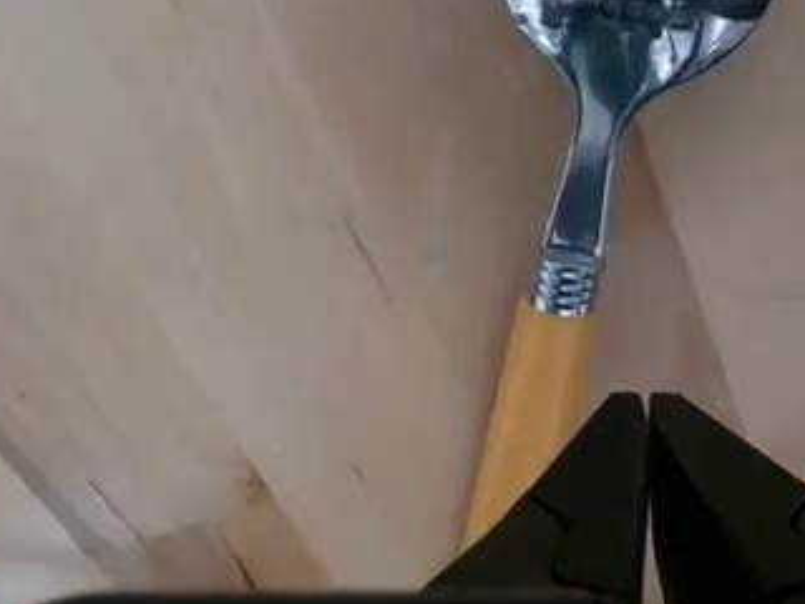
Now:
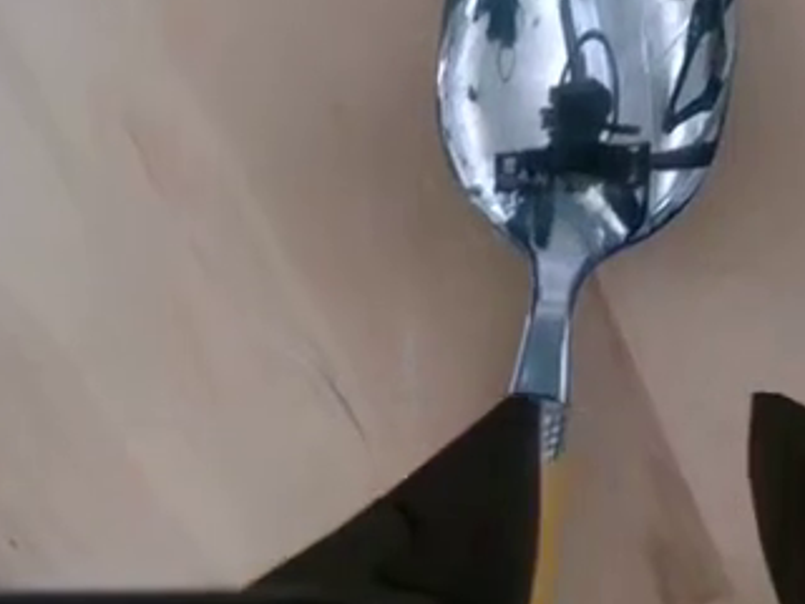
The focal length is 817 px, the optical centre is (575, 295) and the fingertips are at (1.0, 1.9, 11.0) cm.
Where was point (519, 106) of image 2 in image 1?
out of view
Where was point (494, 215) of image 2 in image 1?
[542, 45]
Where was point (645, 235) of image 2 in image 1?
[692, 76]
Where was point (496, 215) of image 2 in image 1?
[544, 45]
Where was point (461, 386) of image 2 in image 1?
[492, 239]
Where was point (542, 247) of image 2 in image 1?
[586, 84]
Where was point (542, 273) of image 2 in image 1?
[585, 108]
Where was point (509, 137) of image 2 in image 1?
out of view
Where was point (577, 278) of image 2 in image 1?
[620, 117]
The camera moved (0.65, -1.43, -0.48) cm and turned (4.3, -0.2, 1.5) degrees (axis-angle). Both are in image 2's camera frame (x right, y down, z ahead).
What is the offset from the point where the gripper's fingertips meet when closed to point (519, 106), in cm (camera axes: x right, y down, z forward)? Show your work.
Same point in image 1: out of view, so can't triangulate
Depth ≈ 11.6 cm
Right of the camera = (x − centre x) × depth / focal length = (519 − 575) × 11.6 / 817 = -0.8 cm
Down from the camera = (y − centre y) × depth / focal length = (106 − 295) × 11.6 / 817 = -2.7 cm
Offset = (right, down, depth) − fingertips = (-0.8, -2.7, 11.6) − (1.0, 1.9, 11.0) = (-1.8, -4.6, 0.6) cm
Between the fingers? no
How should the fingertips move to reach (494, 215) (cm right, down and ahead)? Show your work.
Same point in image 1: (542, 45)
Lens distortion: small
Corrected for the turn = (542, 45) rotated by (-4.3, 0.2, -1.5) degrees = (540, 112)
Parallax in y = 112 − 215 = -103 px
Pixels from centre = 112 − 295 = -183 px
Depth = (focal length × move down − pixels from centre × move ahead) / parallax = (817 × (-1.43) − (-183) × (-0.48)) / (-103) = (-1168.31 − 87.84) / (-103) = -1256.15 / (-103) = 12.2 cm
Right of the camera = (x − centre x) × depth / focal length = (494 − 575) × 12.2 / 817 = -1.2 cm
Down from the camera = (y − centre y) × depth / focal length = (215 − 295) × 12.2 / 817 = -1.2 cm
Offset = (right, down, depth) − fingertips = (-1.2, -1.2, 12.2) − (1.0, 1.9, 11.0) = (-2.2, -3.1, 1.2) cm
Between the fingers? no
